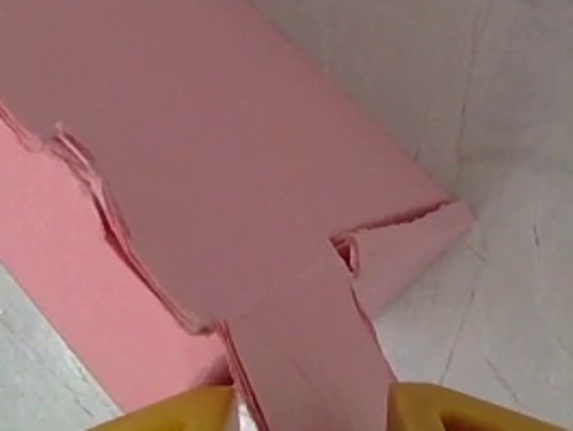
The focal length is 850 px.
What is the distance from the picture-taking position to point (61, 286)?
0.12m

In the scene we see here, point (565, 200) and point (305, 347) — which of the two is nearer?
point (305, 347)

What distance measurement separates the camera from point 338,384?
101 mm

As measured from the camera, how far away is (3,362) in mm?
257

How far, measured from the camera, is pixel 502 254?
0.678 feet

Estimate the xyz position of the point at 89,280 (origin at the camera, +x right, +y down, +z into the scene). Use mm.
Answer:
(-27, 9, 120)

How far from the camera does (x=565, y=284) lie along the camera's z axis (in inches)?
7.97

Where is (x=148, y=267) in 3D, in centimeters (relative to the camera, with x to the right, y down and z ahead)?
(-1.4, 0.5, 8.5)

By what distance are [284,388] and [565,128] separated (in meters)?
0.13

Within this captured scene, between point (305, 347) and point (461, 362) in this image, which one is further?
point (461, 362)

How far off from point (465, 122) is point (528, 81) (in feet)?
0.06

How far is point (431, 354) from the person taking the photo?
214 millimetres

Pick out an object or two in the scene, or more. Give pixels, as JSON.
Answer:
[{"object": "box", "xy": [50, 24]}]

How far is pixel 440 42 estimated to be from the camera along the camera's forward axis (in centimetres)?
20.8

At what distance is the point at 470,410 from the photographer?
3.35 inches

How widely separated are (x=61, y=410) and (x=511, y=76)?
6.13 inches
